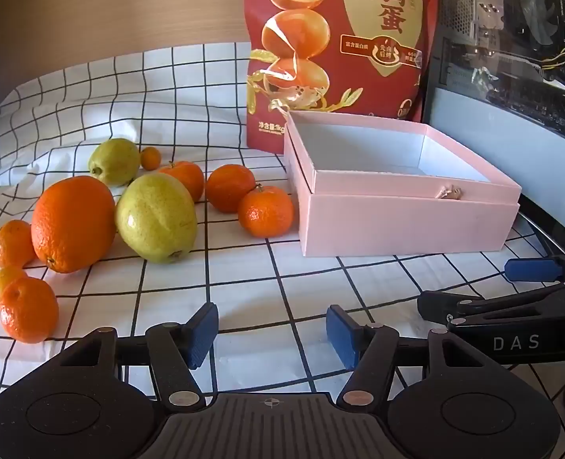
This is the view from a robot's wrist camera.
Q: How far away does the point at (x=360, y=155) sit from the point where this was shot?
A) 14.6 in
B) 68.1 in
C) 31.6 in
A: A
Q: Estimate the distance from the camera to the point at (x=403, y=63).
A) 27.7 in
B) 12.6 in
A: B
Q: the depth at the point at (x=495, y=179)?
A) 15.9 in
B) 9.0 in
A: B
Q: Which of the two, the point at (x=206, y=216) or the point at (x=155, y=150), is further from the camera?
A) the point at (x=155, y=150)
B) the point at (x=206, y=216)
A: A
